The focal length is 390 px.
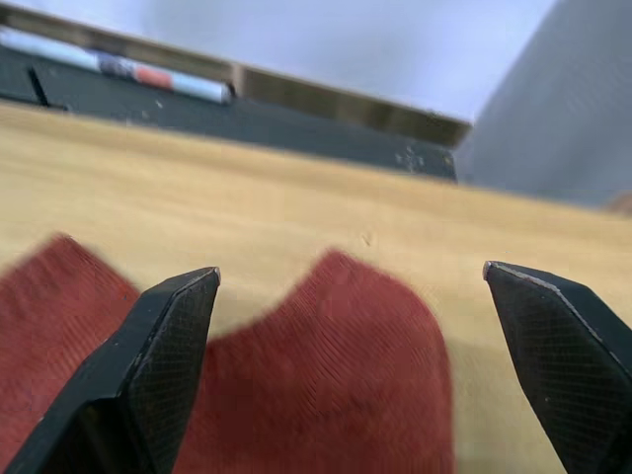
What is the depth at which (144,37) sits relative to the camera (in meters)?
0.89

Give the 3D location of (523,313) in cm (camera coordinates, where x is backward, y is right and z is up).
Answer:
(-8.6, 4.8, -1.9)

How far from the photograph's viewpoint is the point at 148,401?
0.06 meters

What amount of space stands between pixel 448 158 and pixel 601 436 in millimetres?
986

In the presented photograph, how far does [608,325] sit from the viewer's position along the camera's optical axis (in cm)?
6.6

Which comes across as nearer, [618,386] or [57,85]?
[618,386]

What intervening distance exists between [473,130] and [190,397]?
97.5 cm

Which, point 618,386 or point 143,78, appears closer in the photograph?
point 618,386

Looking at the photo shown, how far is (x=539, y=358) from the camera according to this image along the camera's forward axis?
0.261 ft

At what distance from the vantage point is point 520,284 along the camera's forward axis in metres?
0.09

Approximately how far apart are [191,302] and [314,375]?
39 millimetres

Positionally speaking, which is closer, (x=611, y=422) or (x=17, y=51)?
(x=611, y=422)

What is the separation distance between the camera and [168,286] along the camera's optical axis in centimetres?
8.1

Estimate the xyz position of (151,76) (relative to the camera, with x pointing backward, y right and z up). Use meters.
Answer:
(-0.918, -0.390, 0.370)

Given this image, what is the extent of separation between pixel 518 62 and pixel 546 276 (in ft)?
3.06

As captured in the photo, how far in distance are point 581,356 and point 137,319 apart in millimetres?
80

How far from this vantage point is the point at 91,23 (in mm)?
889

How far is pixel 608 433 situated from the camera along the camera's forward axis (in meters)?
0.06

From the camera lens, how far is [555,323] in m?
0.07

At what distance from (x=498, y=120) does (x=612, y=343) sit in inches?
36.80

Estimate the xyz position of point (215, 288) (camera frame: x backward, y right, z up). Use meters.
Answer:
(-0.102, -0.026, -0.015)
